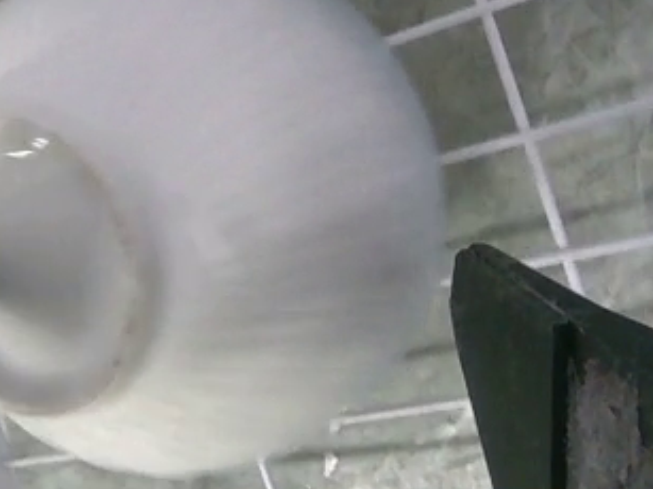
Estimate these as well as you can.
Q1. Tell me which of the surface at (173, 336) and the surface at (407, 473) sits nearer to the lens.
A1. surface at (173, 336)

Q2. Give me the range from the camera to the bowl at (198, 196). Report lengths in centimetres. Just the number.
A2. 13.4

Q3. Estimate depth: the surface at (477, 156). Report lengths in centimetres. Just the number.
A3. 22.1

